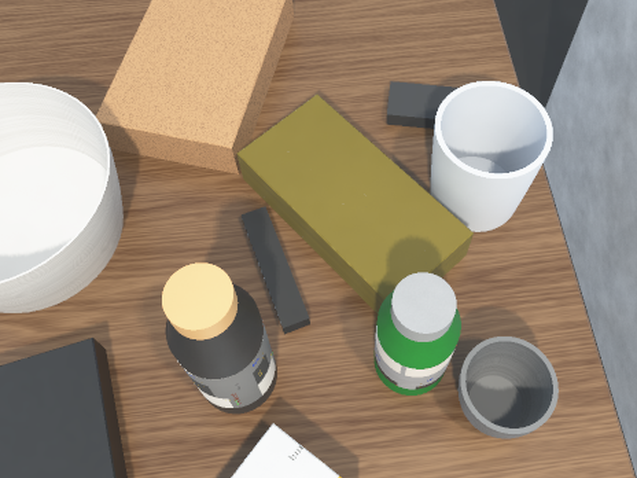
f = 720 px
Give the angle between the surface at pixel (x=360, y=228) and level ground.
Approximately 0°.

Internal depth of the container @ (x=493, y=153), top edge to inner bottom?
Approximately 72 mm.

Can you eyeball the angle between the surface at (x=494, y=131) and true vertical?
Approximately 4°.

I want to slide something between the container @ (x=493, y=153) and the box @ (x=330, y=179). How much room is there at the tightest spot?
Approximately 6 mm.

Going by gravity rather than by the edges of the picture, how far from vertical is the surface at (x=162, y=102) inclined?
Approximately 90°.

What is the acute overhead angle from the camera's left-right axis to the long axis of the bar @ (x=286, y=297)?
Approximately 69°.

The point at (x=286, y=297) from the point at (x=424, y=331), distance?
Approximately 119 mm.

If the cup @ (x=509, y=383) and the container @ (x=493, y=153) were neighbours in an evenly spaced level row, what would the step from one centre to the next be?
Approximately 135 mm.

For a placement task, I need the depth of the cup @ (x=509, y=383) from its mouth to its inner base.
Approximately 41 mm.

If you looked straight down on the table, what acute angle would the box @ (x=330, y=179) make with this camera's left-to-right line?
Approximately 48°.

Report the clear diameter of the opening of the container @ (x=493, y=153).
Approximately 60 mm.

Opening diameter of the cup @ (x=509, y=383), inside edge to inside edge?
Approximately 44 mm.

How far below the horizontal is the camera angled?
Approximately 65°.

